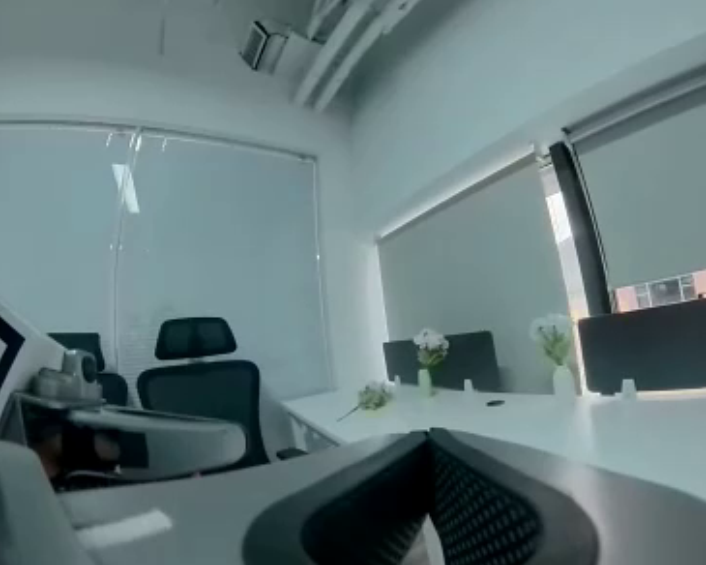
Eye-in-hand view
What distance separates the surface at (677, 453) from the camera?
Looks like 23.9 centimetres.
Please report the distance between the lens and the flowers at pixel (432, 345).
Around 112.7 centimetres.
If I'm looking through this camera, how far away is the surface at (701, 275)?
It's roughly 51.4 centimetres from the lens.
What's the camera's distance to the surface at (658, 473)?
It's roughly 22.8 centimetres from the lens.
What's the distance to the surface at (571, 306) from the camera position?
About 87.0 centimetres.
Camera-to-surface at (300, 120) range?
202.5 centimetres from the camera.
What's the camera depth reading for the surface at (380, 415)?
That's 102.4 centimetres.
